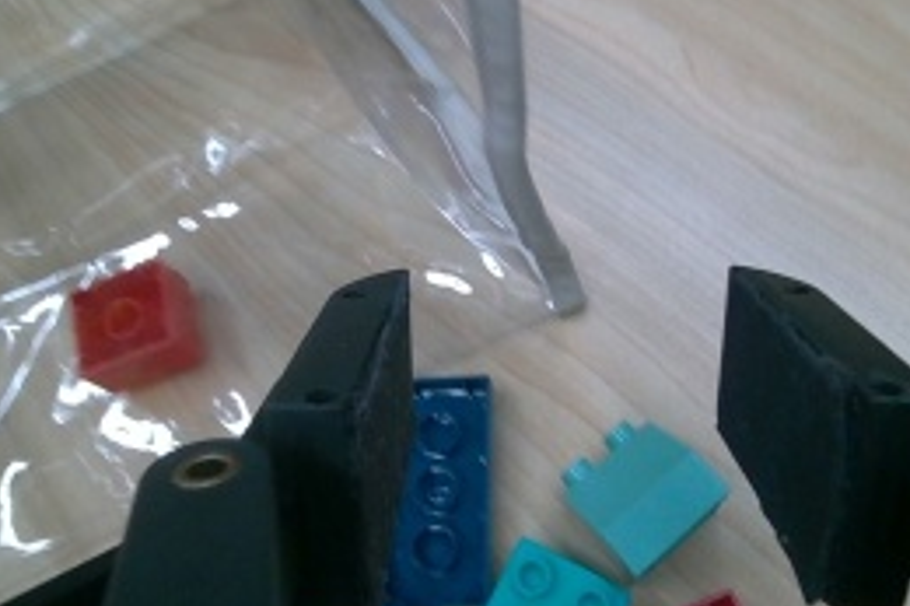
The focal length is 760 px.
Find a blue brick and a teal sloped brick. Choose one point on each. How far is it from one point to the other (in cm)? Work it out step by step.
Blue brick: pixel (449, 492), depth ≈ 21.3 cm
Teal sloped brick: pixel (649, 495), depth ≈ 19.2 cm
Gap across the image ≈ 5.2 cm
Depth gap = 21.3 - 19.2 = 2.1 cm
Total distance = √(gap across the image² + depth gap²) = √(5.2² + 2.1²) = 5.6 cm
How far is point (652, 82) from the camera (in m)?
0.277
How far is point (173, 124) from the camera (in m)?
0.299
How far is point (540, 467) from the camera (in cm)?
22.3
